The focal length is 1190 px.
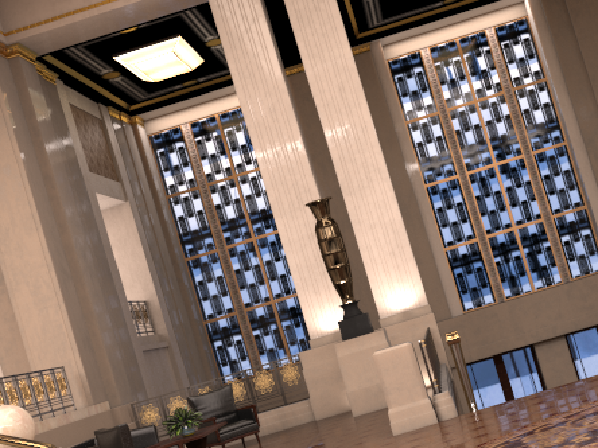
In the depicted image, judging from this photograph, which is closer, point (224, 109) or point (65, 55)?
point (65, 55)

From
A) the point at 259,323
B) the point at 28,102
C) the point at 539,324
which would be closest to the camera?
the point at 28,102

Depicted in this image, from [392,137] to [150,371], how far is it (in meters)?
6.94

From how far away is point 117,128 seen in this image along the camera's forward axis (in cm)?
2286

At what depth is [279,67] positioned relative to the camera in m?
16.9

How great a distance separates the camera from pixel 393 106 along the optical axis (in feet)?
77.0

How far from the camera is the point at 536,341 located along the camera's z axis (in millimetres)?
22433

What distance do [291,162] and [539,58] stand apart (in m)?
8.90

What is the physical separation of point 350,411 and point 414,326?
1449mm

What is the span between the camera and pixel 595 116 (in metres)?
23.0

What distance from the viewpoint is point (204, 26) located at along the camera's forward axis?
19726mm

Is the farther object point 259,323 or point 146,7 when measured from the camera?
point 259,323

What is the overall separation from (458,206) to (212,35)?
253 inches

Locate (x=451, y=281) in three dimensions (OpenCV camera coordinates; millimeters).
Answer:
(3002, 1139, 23122)

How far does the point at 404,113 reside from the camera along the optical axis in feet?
78.8

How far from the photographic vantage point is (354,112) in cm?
1672

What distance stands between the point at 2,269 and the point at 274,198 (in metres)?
3.85

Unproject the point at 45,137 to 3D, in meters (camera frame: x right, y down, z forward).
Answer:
(-3.63, -1.22, 17.33)

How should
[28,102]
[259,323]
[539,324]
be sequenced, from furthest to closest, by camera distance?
[259,323] → [539,324] → [28,102]

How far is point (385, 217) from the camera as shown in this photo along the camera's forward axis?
1658cm

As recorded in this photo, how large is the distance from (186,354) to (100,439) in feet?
33.9

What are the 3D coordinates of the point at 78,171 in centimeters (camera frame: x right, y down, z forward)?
(-349, -82, 1914)
